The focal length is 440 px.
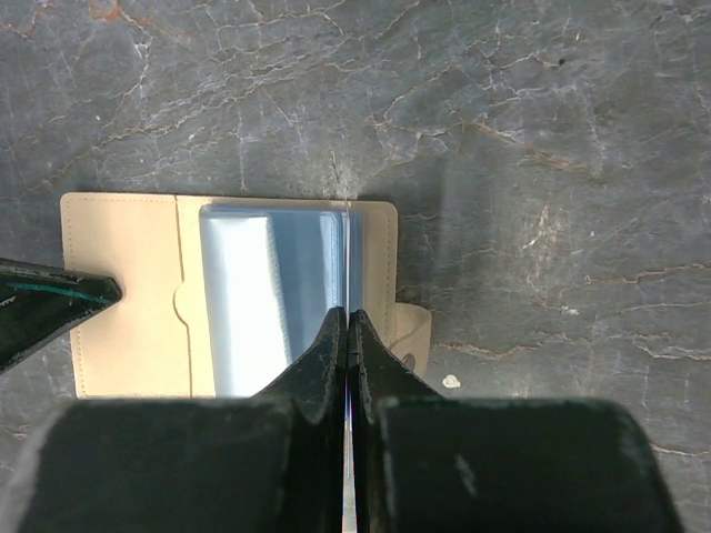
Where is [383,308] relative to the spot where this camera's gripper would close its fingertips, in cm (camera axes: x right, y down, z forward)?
(1.5, -0.1, 3.2)

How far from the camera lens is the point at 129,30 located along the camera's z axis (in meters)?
0.186

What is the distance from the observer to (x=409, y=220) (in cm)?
17.3

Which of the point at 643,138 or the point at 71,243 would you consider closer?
the point at 643,138

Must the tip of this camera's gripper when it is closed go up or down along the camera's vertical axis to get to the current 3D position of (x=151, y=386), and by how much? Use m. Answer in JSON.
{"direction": "down", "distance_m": 0.045}

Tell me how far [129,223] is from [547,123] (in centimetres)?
18.7

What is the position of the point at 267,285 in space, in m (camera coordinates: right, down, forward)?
(-0.036, 0.007, 0.182)

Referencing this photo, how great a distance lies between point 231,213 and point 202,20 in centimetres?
8.0

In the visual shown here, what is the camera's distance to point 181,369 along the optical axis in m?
0.219

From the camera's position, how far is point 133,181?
203 mm

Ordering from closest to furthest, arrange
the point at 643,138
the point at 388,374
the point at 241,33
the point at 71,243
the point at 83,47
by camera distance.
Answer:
1. the point at 388,374
2. the point at 643,138
3. the point at 241,33
4. the point at 83,47
5. the point at 71,243

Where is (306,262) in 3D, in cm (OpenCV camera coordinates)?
(-1.9, -0.2, 17.5)

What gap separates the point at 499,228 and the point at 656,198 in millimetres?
53

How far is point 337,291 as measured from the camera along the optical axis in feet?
0.562

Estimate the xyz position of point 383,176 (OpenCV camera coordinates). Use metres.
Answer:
(0.012, -0.036, 0.172)

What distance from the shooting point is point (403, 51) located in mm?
160

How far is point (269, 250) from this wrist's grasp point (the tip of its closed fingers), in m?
0.050

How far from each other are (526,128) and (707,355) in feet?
0.346

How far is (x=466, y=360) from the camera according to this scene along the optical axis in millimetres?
180

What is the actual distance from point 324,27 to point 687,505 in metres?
0.234

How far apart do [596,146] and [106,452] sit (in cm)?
16.7

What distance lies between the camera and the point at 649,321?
15.8 cm

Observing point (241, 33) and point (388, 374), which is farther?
point (241, 33)

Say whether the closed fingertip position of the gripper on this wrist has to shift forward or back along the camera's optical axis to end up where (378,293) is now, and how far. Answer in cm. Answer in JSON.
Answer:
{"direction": "forward", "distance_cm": 3.1}

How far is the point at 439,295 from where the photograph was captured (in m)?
0.177

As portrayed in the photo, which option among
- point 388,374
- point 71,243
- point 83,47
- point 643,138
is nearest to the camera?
point 388,374

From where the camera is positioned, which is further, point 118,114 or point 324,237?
point 118,114
